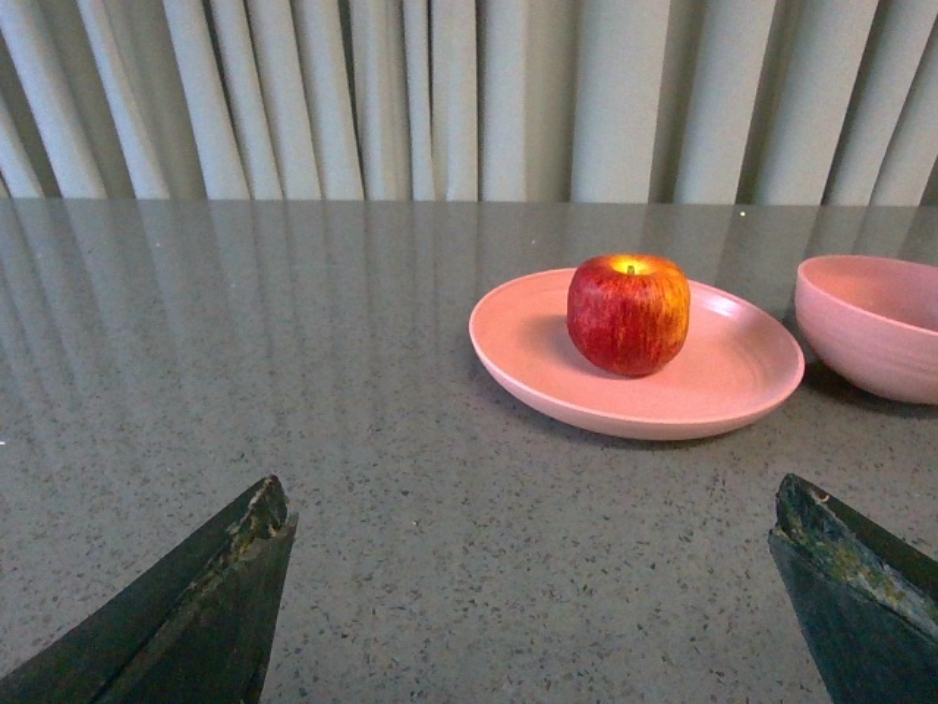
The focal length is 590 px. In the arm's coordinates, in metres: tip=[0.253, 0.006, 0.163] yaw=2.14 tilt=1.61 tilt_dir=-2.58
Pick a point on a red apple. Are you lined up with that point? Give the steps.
Red apple: pixel (629, 314)
Going straight down, the gripper lands: below the image
Error right in the image ~ 0.080 m
Error up in the image ~ 0.209 m
Image right, in the arm's axes = (cos(yaw), sin(yaw)) = (cos(2.14), sin(2.14)) = (-0.539, 0.842)
Image up, in the arm's axes = (-sin(yaw), cos(yaw)) = (-0.842, -0.539)
Move = error right * image right + error up * image up = 0.080 * (-0.539, 0.842) + 0.209 * (-0.842, -0.539) = (-0.219, -0.045) m
Target = tip + move = (0.253, 0.006) + (-0.219, -0.045) = (0.034, -0.039) m
Distance to move = sqrt((-0.219)**2 + (-0.045)**2) = 0.224 m
Lined up (within 0.02 m)? 0.224 >= 0.02, so no
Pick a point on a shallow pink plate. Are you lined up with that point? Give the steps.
Shallow pink plate: pixel (733, 374)
Going straight down, the gripper lands: below the image
Error right in the image ~ 0.153 m
Error up in the image ~ 0.222 m
Image right, in the arm's axes = (cos(yaw), sin(yaw)) = (cos(2.14), sin(2.14)) = (-0.539, 0.842)
Image up, in the arm's axes = (-sin(yaw), cos(yaw)) = (-0.842, -0.539)
Move = error right * image right + error up * image up = 0.153 * (-0.539, 0.842) + 0.222 * (-0.842, -0.539) = (-0.269, 0.009) m
Target = tip + move = (0.253, 0.006) + (-0.269, 0.009) = (-0.016, 0.015) m
Distance to move = sqrt((-0.269)**2 + 0.009**2) = 0.269 m
Lined up (within 0.02 m)? 0.269 >= 0.02, so no
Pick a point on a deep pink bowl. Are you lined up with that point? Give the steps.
Deep pink bowl: pixel (872, 324)
Going straight down, the gripper lands: below the image
Error right in the image ~ 0.200 m
Error up in the image ~ 0.189 m
Image right, in the arm's axes = (cos(yaw), sin(yaw)) = (cos(2.14), sin(2.14)) = (-0.539, 0.842)
Image up, in the arm's axes = (-sin(yaw), cos(yaw)) = (-0.842, -0.539)
Move = error right * image right + error up * image up = 0.200 * (-0.539, 0.842) + 0.189 * (-0.842, -0.539) = (-0.267, 0.067) m
Target = tip + move = (0.253, 0.006) + (-0.267, 0.067) = (-0.014, 0.073) m
Distance to move = sqrt((-0.267)**2 + 0.067**2) = 0.275 m
Lined up (within 0.02 m)? 0.275 >= 0.02, so no
